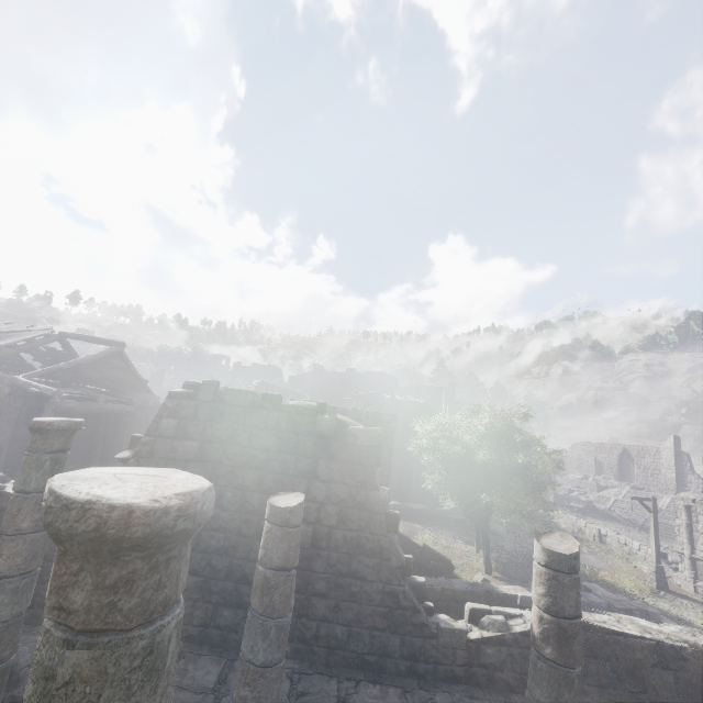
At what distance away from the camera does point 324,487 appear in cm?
715

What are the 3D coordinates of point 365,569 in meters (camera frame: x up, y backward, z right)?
(-4.23, -6.82, 0.27)

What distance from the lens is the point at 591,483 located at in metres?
42.0

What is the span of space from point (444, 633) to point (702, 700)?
4707 mm

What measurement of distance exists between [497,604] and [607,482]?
1549 inches

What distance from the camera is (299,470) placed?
7.23 metres

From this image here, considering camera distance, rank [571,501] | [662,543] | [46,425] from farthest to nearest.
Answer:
[571,501] → [662,543] → [46,425]

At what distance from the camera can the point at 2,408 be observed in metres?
15.1

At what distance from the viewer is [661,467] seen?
38.6 metres

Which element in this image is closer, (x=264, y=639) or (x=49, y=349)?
(x=264, y=639)

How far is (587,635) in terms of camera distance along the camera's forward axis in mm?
6590

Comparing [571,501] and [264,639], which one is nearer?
[264,639]

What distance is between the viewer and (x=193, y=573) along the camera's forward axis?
682 cm

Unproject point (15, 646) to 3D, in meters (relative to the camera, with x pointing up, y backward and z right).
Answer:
(-3.81, -4.54, -4.33)

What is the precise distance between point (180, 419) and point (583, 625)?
29.0 feet

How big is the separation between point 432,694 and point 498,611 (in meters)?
1.97

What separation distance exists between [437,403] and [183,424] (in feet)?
172

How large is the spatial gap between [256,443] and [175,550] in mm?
6179

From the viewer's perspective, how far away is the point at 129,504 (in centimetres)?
129

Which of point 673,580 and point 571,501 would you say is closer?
point 673,580

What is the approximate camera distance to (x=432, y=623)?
22.4 ft

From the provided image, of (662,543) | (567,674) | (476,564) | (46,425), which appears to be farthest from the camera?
(662,543)

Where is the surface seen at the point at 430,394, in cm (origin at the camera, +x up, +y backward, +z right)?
(-704, -5703, 1274)
